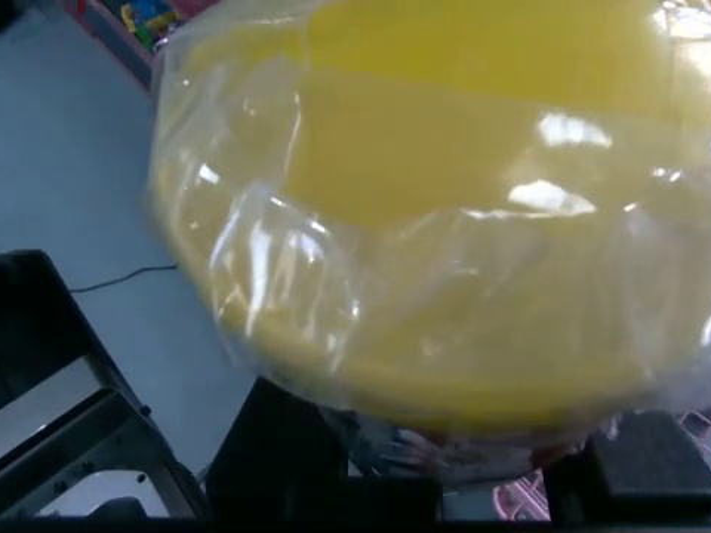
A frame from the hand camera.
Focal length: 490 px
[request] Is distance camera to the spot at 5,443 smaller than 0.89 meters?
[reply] Yep.
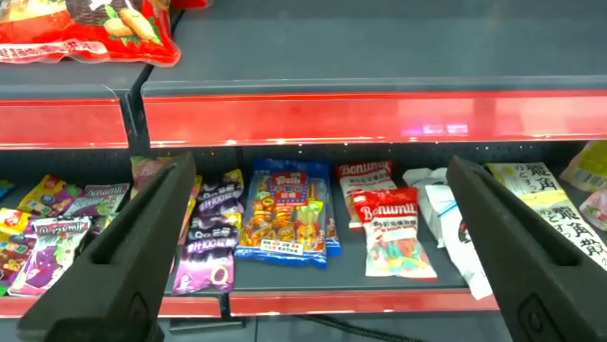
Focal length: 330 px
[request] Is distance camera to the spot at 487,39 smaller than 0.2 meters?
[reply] Nope.
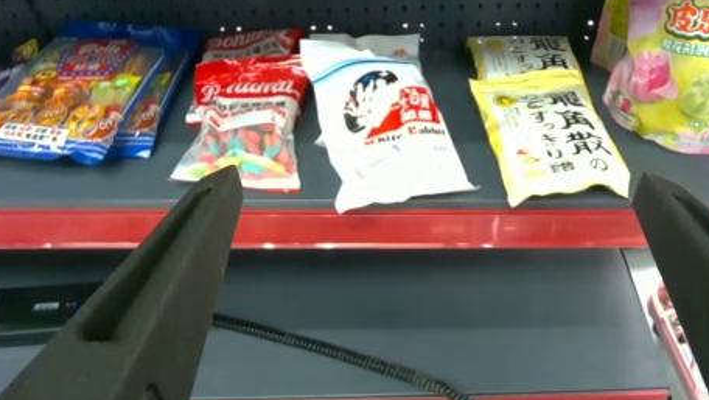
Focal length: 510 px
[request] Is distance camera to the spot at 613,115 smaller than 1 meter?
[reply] Yep.
